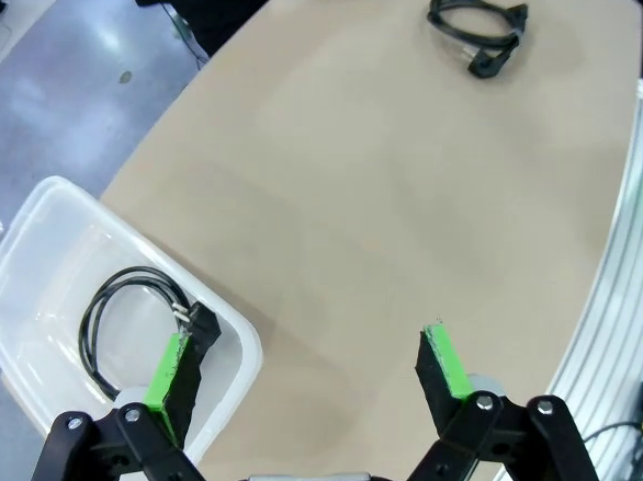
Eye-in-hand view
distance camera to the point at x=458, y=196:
43.6 cm
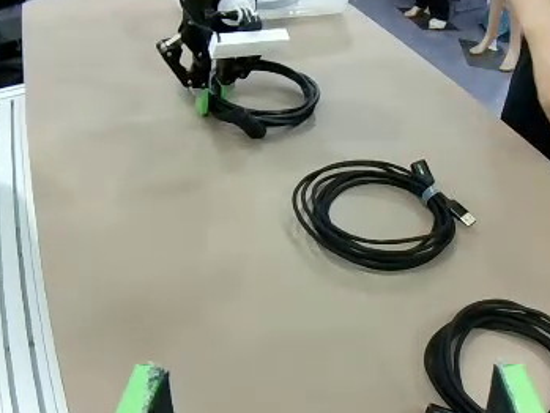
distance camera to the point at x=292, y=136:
66.9 cm
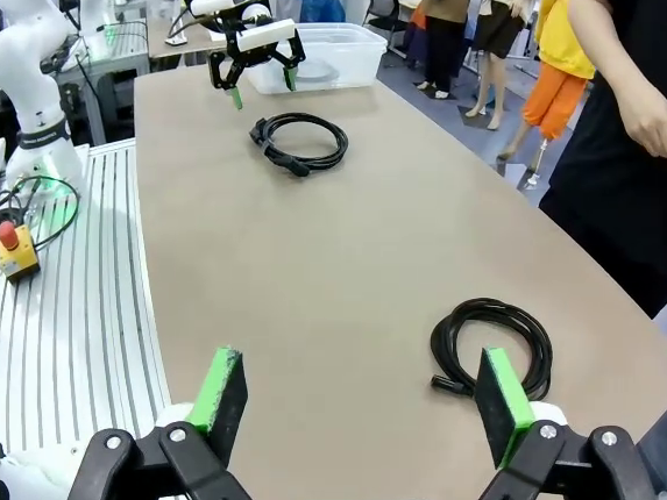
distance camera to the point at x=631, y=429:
35.3 cm
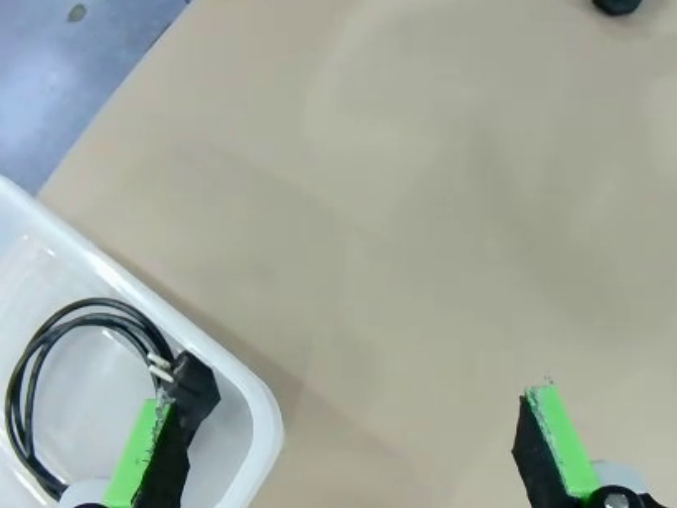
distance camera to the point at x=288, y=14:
52.5 cm
